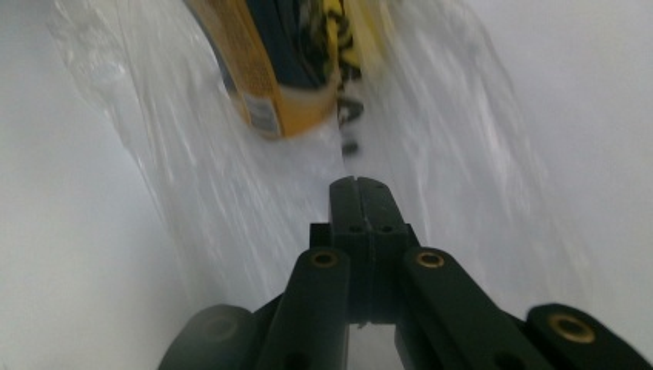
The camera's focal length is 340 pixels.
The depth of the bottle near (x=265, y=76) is 138 millimetres.
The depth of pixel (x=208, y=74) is 196 millimetres.
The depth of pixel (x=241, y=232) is 174 millimetres.
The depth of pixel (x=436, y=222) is 173 millimetres.
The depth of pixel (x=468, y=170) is 178 millimetres.
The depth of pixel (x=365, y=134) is 185 millimetres.
